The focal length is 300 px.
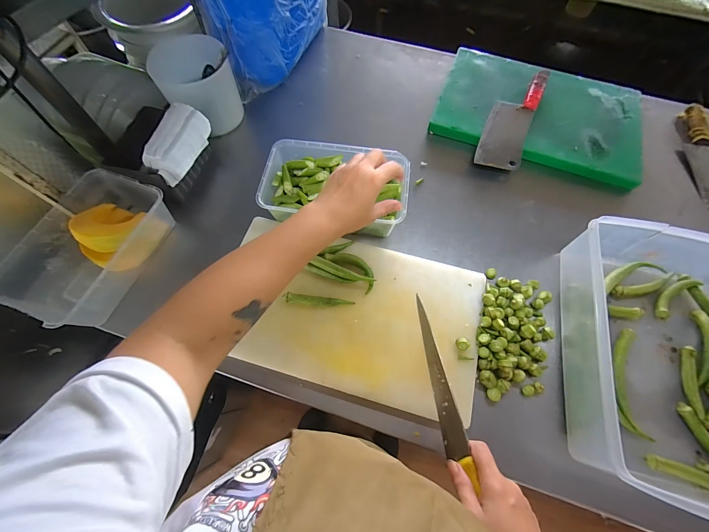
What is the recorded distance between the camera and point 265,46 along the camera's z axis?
2.158 feet

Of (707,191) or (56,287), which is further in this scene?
(707,191)

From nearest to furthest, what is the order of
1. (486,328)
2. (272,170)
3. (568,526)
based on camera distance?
(486,328) → (272,170) → (568,526)

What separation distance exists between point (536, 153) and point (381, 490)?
2.229 ft

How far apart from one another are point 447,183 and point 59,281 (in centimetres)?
72.5

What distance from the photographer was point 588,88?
2.401 ft

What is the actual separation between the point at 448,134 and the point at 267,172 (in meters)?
0.404

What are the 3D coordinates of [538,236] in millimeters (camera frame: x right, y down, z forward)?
(354, -57, 575)

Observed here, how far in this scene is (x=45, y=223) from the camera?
1.558 ft

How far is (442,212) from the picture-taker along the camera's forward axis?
59.0cm

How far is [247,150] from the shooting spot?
72.3 centimetres

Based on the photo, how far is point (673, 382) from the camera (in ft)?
1.529

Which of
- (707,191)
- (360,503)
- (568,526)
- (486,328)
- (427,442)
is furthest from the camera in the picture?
(568,526)

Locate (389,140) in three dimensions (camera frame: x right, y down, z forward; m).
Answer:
(0.084, -0.299, 0.714)

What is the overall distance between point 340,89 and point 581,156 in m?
0.564

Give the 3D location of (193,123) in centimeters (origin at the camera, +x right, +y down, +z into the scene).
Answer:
(-28.9, -25.5, 53.4)

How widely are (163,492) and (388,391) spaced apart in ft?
1.050

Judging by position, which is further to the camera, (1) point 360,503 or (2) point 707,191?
(2) point 707,191

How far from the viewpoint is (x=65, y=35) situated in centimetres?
142.3

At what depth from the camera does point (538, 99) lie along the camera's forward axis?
2.228ft

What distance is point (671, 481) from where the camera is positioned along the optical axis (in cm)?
40.6

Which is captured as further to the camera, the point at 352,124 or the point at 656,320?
the point at 352,124

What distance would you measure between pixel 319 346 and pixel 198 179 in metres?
0.429
